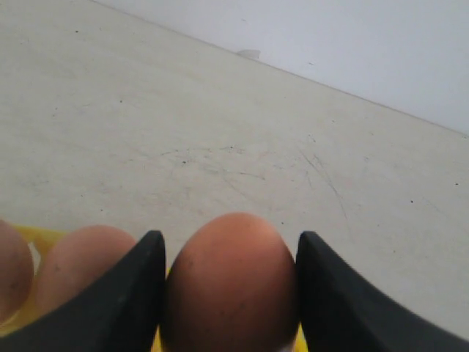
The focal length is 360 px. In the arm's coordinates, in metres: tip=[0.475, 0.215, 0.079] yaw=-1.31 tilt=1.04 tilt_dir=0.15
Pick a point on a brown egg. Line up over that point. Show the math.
Brown egg: at (230, 285)
Spot straight below the gripper: (231, 256)
Gap right in the image ≈ -0.003 m
Gap up in the image ≈ -0.016 m
Image right, in the arm's axes = (cos(yaw), sin(yaw)) = (cos(-1.31), sin(-1.31)) = (0.258, -0.966)
Image up, in the arm's axes = (-sin(yaw), cos(yaw)) = (0.966, 0.258)
Move = gap right * image right + gap up * image up = -0.003 * (0.258, -0.966) + (-0.016) * (0.966, 0.258) = (-0.016, -0.001) m
New position = tip + move = (0.475, 0.215) + (-0.016, -0.001) = (0.459, 0.214) m
Distance to move = sqrt((-0.016)^2 + (-0.001)^2) = 0.016 m
Lined up already (within 0.02 m)? 0.016 < 0.02, so yes
